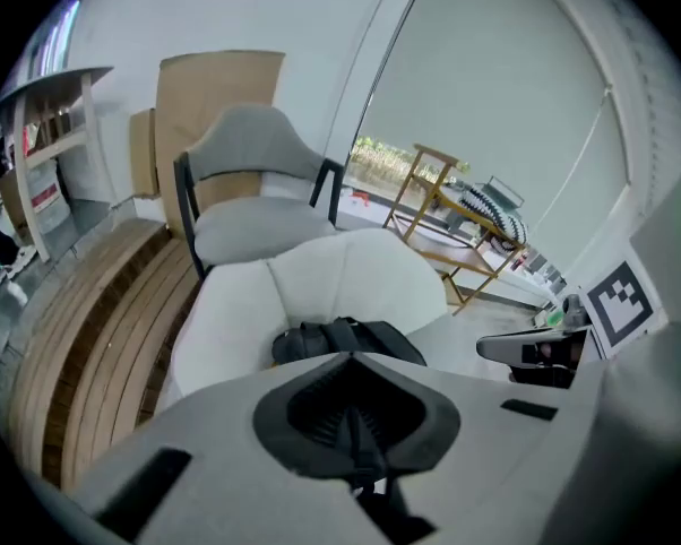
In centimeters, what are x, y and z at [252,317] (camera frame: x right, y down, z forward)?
(-21.0, 10.7, 38.0)

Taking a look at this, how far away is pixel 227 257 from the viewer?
0.377 metres

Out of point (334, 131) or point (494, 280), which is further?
point (494, 280)

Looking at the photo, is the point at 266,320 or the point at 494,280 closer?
the point at 266,320

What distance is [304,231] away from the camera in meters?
0.502

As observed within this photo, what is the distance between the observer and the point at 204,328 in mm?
319

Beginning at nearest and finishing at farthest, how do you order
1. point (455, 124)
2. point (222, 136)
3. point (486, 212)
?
1. point (222, 136)
2. point (486, 212)
3. point (455, 124)

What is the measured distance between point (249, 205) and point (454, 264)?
2.854 ft

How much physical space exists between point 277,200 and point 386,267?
0.491 metres

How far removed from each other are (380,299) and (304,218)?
0.378 meters

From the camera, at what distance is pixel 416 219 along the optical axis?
546 mm

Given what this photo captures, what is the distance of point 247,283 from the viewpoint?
0.386 m

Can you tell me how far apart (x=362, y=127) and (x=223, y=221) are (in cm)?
78.2

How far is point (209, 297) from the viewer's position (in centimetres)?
34.2

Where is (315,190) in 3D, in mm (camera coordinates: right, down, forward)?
(-107, -340, 663)

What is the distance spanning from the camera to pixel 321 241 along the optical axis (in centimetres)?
48.4

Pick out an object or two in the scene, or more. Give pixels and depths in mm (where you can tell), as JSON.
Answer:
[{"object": "backpack", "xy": [342, 337]}, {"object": "seat", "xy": [359, 269], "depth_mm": 547}]

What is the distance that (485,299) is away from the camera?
4.258ft
